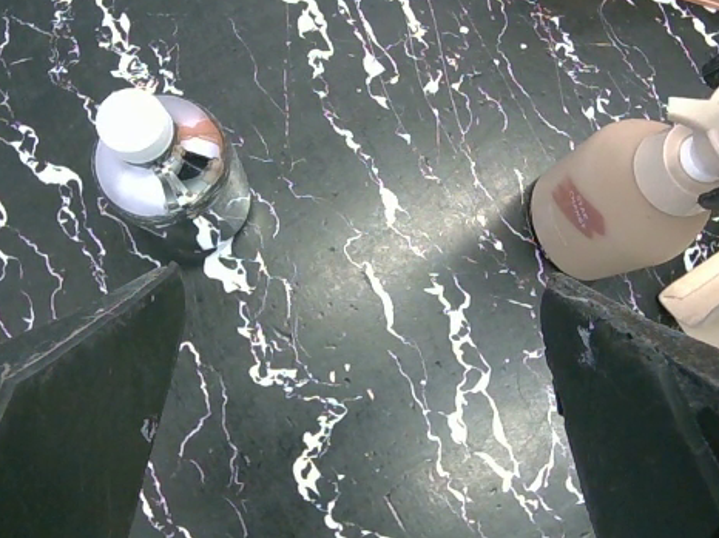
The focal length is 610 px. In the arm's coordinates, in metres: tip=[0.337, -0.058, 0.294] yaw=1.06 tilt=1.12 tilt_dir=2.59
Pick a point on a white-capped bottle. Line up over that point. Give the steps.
White-capped bottle: at (167, 167)
Where the gripper would land: (326, 335)
Offset right in the image ~ -0.086 m
Offset up in the image ~ 0.076 m
Image right, in the arm's axes = (cos(yaw), sin(yaw)) = (cos(1.06), sin(1.06)) = (0.489, 0.872)
Image up, in the arm's axes = (-sin(yaw), cos(yaw)) = (-0.872, 0.489)
Move = offset right * image right + offset up * image up = -0.086 * (0.489, 0.872) + 0.076 * (-0.872, 0.489) = (-0.108, -0.038) m
Goal = tip + move = (0.337, -0.058) + (-0.108, -0.038) = (0.229, -0.096) m
Length of the move = sqrt((-0.108)**2 + (-0.038)**2) = 0.114 m
Lined up to begin with (within 0.02 m)? 0.114 >= 0.02, so no
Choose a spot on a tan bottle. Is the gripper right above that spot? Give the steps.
Tan bottle: at (616, 208)
Where the gripper would land: (326, 335)
Offset right in the image ~ 0.150 m
Offset up in the image ~ 0.063 m
Image right, in the arm's axes = (cos(yaw), sin(yaw)) = (cos(1.06), sin(1.06)) = (0.489, 0.872)
Image up, in the arm's axes = (-sin(yaw), cos(yaw)) = (-0.872, 0.489)
Move = offset right * image right + offset up * image up = 0.150 * (0.489, 0.872) + 0.063 * (-0.872, 0.489) = (0.018, 0.162) m
Goal = tip + move = (0.337, -0.058) + (0.018, 0.162) = (0.355, 0.104) m
Length of the move = sqrt(0.018**2 + 0.162**2) = 0.163 m
Lined up (within 0.02 m)? 0.163 >= 0.02, so no
